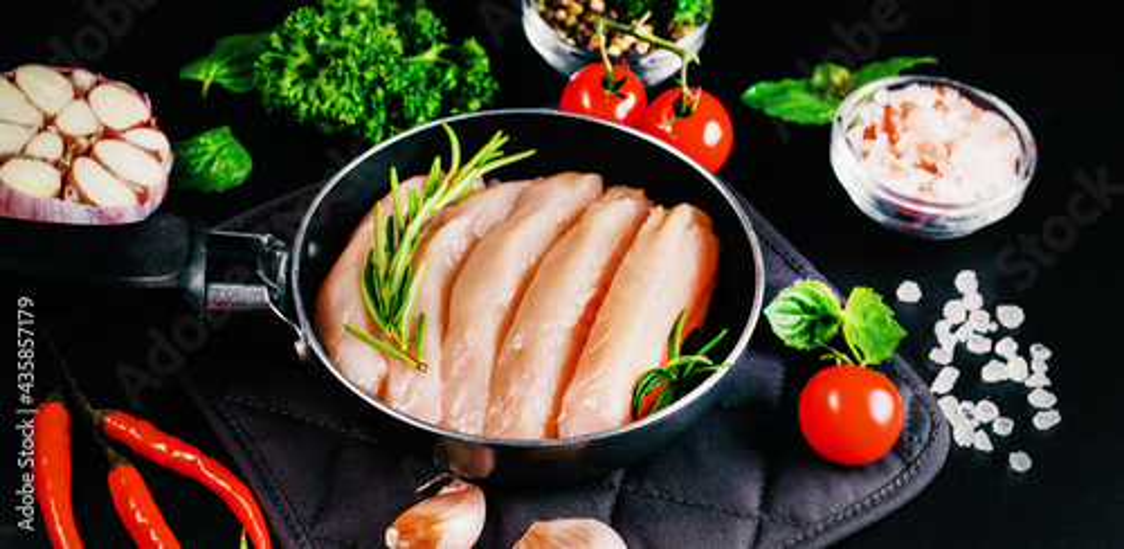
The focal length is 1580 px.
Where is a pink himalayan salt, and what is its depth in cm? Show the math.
Position in the image: (936, 145)
Edges: (855, 124), (1017, 163)
Size in pixels = √((1017 - 855)² + (163 - 124)²) = 167 px
Actual size ≈ 6.2 cm
Depth = focal length × actual size / size in pixels = 1580 × 6.2 / 167 = 58.7 cm
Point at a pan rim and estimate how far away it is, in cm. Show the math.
Position in the image: (524, 442)
Edges: (291, 275), (763, 298)
Size in pixels = √((763 - 291)² + (298 - 275)²) = 473 px
Actual size ≈ 14.7 cm
Depth = focal length × actual size / size in pixels = 1580 × 14.7 / 473 = 49.1 cm
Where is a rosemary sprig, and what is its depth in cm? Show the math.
Position in the image: (403, 244)
Edges: (372, 345), (500, 131)
Size in pixels = √((500 - 372)² + (345 - 131)²) = 249 px
Actual size ≈ 7.9 cm
Depth = focal length × actual size / size in pixels = 1580 × 7.9 / 249 = 50.1 cm
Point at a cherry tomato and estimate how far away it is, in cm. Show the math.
Position in the image: (850, 415)
Edges: (801, 399), (900, 428)
Size in pixels = √((900 - 801)² + (428 - 399)²) = 103 px
Actual size ≈ 3.3 cm
Depth = focal length × actual size / size in pixels = 1580 × 3.3 / 103 = 50.6 cm
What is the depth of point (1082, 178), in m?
0.62
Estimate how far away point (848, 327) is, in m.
0.54
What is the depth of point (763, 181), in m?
0.61
